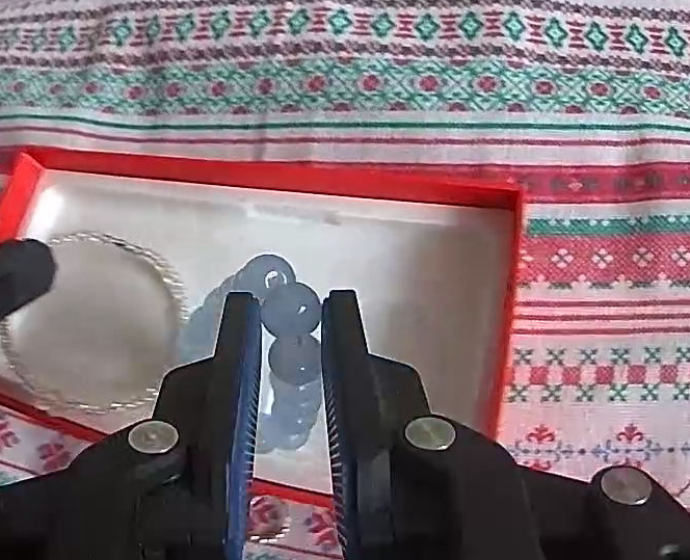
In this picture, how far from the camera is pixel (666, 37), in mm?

Approx. 230 mm

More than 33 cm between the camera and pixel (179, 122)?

No

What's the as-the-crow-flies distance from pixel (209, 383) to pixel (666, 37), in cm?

Approx. 24 cm

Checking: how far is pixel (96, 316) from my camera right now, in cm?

Approx. 20 cm

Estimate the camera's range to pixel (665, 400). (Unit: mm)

Approx. 192 mm

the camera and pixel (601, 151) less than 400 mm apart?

Yes

